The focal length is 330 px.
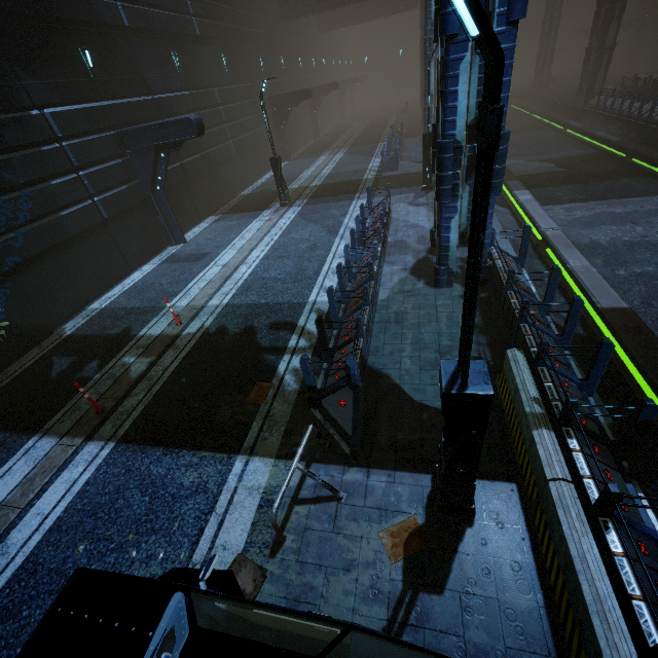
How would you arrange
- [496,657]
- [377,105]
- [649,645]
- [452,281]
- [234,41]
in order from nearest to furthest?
1. [649,645]
2. [496,657]
3. [452,281]
4. [234,41]
5. [377,105]

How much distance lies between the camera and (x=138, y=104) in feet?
47.1

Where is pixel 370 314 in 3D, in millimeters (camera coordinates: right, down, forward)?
(1005, -360, 7941)

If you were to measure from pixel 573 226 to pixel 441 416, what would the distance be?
12.0m

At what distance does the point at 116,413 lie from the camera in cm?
744

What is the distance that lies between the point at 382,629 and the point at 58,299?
13201mm

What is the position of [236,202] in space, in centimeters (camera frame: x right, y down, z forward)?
(-588, -811, 2102)

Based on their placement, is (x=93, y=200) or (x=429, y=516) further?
(x=93, y=200)

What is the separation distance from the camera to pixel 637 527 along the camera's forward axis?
3.68m

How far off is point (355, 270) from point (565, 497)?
7559mm

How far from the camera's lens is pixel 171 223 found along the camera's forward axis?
1562 cm

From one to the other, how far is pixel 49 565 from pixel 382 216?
11443 millimetres

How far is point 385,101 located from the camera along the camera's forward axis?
66500 millimetres

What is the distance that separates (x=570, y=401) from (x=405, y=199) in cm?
1354

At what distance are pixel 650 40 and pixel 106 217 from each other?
62781mm

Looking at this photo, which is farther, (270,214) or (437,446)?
(270,214)

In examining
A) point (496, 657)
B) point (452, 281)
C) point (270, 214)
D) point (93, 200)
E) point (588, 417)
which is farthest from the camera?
point (270, 214)

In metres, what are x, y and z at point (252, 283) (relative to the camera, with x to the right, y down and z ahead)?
(-2.67, -1.59, 11.47)

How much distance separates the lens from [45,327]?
10.9 metres

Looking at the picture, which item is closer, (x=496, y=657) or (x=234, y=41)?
(x=496, y=657)

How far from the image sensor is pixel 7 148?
9789 millimetres

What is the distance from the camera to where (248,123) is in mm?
23734

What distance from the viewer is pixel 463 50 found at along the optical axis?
6.09 metres
